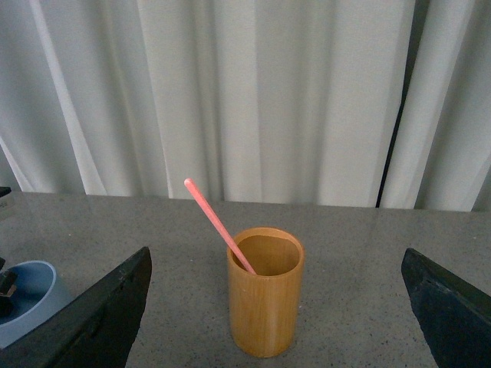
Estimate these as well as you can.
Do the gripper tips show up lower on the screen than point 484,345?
no
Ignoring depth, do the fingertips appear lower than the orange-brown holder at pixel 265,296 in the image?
no
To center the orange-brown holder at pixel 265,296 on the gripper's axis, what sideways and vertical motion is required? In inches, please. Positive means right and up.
(0.4, -6.8)
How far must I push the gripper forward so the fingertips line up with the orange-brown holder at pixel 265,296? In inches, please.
5.1
